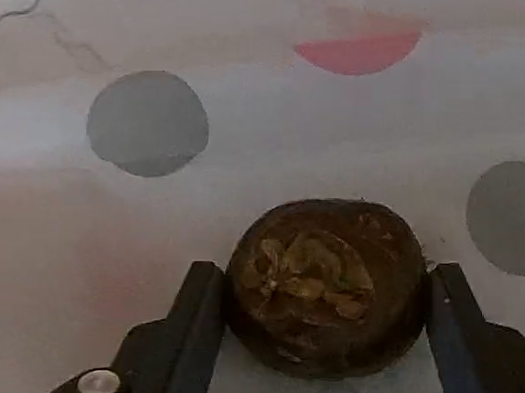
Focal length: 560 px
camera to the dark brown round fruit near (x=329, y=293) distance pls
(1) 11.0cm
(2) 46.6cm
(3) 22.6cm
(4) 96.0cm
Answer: 1
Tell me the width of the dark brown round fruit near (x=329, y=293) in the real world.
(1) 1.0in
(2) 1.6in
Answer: 2
